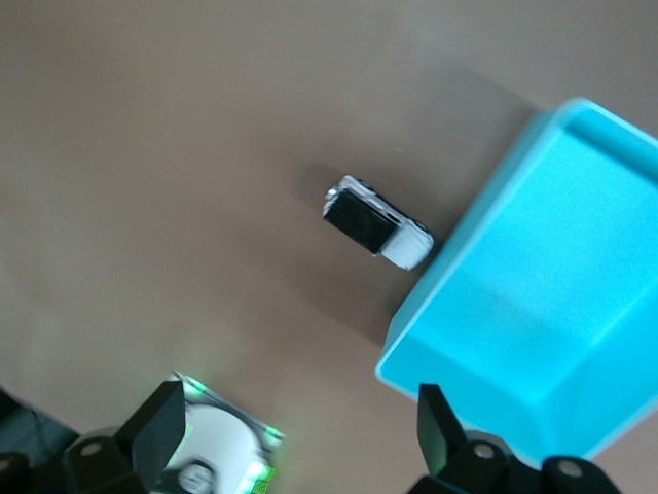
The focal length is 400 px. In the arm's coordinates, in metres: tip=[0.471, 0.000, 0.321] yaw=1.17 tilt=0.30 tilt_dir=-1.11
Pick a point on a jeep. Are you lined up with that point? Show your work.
Jeep: pixel (376, 224)
Where the gripper would land: (369, 221)
Error right in the image ≈ 0.008 m
Error up in the image ≈ -0.004 m
Image right, in the arm's axes = (cos(yaw), sin(yaw)) = (cos(1.17), sin(1.17)) = (0.390, 0.921)
Image up, in the arm's axes = (-sin(yaw), cos(yaw)) = (-0.921, 0.390)
Move = error right * image right + error up * image up = 0.008 * (0.390, 0.921) + (-0.004) * (-0.921, 0.390) = (0.007, 0.006) m
New position = tip + move = (0.471, 0.000) + (0.007, 0.006) = (0.478, 0.006) m
Length of the move = sqrt(0.007^2 + 0.006^2) = 0.009 m
Lined up (within 0.02 m)? 0.009 < 0.02, so yes
